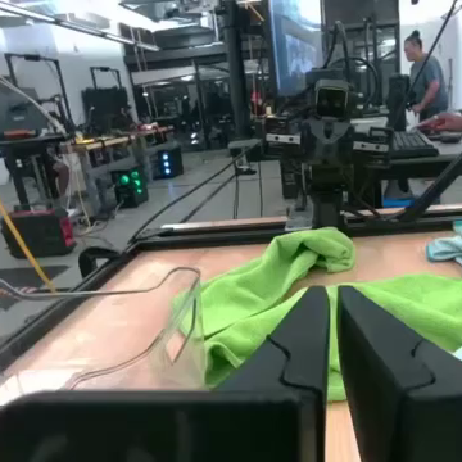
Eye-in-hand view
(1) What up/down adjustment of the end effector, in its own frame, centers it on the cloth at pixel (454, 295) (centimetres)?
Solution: It's 18.4 cm down in the gripper's frame.
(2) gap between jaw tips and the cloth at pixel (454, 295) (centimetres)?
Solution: It measures 43.3 cm.
